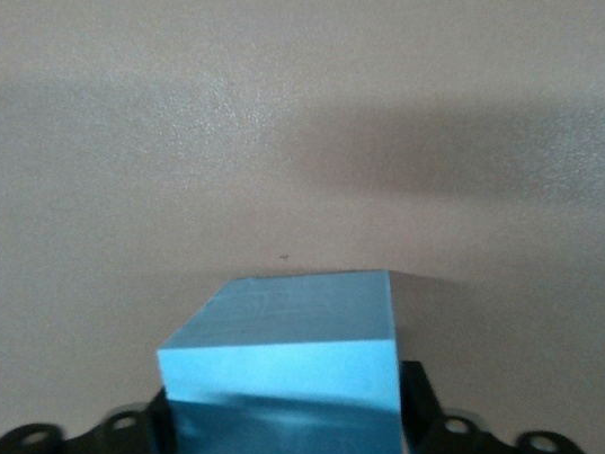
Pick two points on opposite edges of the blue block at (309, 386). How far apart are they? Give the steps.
Physical span ~ 6.1 cm
Edges: (167, 395), (397, 381)
Apparent span = sqrt((397 - 167)**2 + (395 - 381)**2) = 230 px
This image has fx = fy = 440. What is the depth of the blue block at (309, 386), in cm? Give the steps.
Distance from the camera = focal length * physical span / apparent span = 440 * 6.1 / 230 = 11.7 cm
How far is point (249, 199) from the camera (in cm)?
15.3
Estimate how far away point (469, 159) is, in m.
0.144
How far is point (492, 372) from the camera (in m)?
0.158
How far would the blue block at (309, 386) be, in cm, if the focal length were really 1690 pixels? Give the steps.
Distance from the camera = focal length * physical span / apparent span = 1690 * 6.1 / 230 = 44.8 cm
